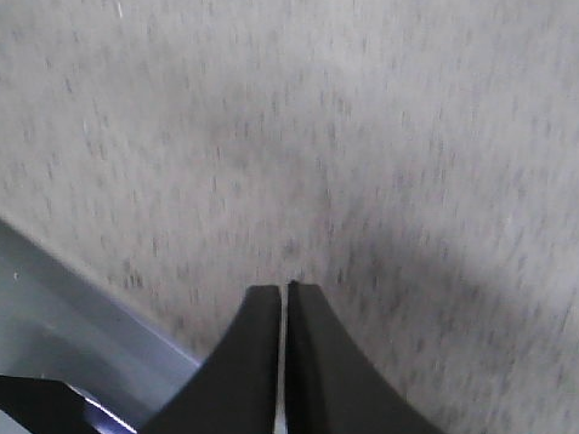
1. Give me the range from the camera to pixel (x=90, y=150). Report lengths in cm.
24.7
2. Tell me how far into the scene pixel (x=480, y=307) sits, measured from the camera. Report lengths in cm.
22.0
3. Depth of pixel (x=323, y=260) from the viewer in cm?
22.8
